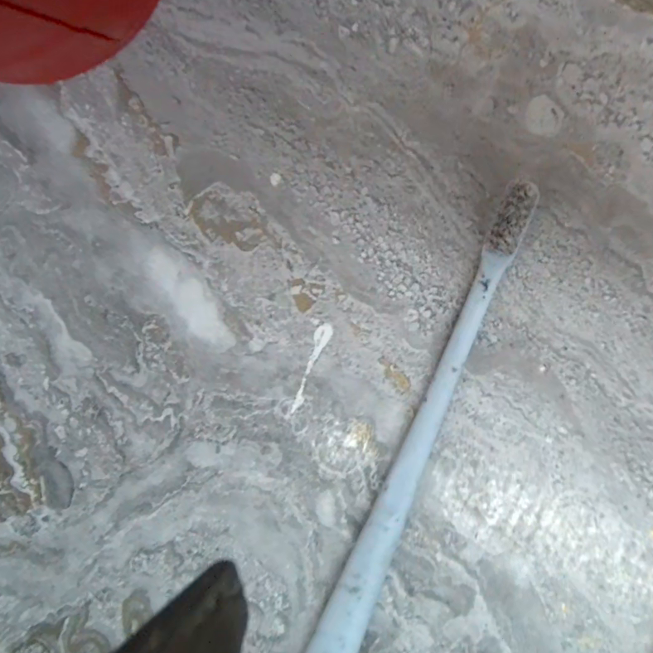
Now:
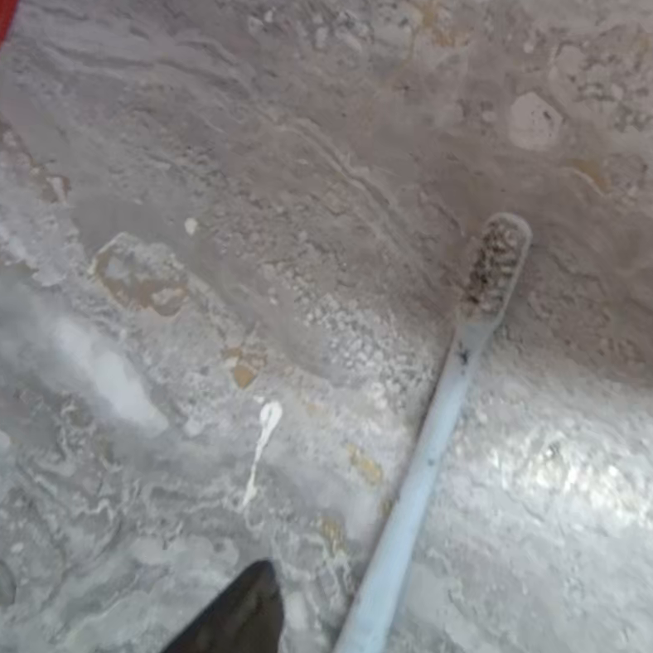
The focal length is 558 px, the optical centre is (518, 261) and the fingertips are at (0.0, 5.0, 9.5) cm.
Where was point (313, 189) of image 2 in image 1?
[376, 155]
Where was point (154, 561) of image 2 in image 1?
[206, 464]
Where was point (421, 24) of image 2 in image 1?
[467, 41]
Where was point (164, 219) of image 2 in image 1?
[253, 173]
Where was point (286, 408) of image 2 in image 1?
[336, 329]
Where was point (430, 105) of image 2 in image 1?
[469, 99]
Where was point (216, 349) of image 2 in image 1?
[284, 279]
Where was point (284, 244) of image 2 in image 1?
[349, 196]
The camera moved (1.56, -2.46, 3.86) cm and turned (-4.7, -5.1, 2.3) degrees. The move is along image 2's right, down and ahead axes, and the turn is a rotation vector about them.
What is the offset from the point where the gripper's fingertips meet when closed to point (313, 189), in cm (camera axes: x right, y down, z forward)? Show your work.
Match in image 1: (376, 155)
Lens distortion: small
Without the rotation = (376, 155) rotated by (4.7, 5.1, -2.3) degrees = (421, 114)
Disparity in x = 421 - 313 = 108 px
Pixels from centre = 421 - 518 = -97 px
Depth = (focal length * move right - pixels from centre * move ahead) / disparity = (558 * 1.56 - (-97) * 3.86) / 108 = (870.48 - (-374.42)) / 108 = 1244.9 / 108 = 11.5 cm
Right of the camera = (x - centre x) * depth / focal length = (313 - 518) * 11.5 / 558 = -4.2 cm
Down from the camera = (y - centre y) * depth / focal length = (189 - 261) * 11.5 / 558 = -1.5 cm
From the fingertips = (right, down, depth) - fingertips = (-4.2, -1.5, 11.5) - (0.0, 5.0, 9.5) = (-4.2, -6.5, 2.0) cm
Between the fingers? no
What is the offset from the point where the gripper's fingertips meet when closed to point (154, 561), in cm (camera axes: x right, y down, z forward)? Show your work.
Match in image 1: (206, 464)
Lens distortion: small
Without the rotation = (206, 464) rotated by (4.7, 5.1, -2.3) degrees = (282, 417)
Disparity in y = 417 - 561 = -144 px
Pixels from centre = 417 - 261 = 156 px
Depth = (focal length * move down - pixels from centre * move ahead) / disparity = (558 * (-2.46) - 156 * 3.86) / (-144) = (-1372.68 - 602.16) / (-144) = -1974.84 / (-144) = 13.7 cm
Right of the camera ≈ -9.0 cm
Down from the camera ≈ 6.9 cm
From the fingertips = (right, down, depth) - fingertips = (-9.0, 6.9, 13.7) - (0.0, 5.0, 9.5) = (-9.0, 1.9, 4.2) cm
Between the fingers? no
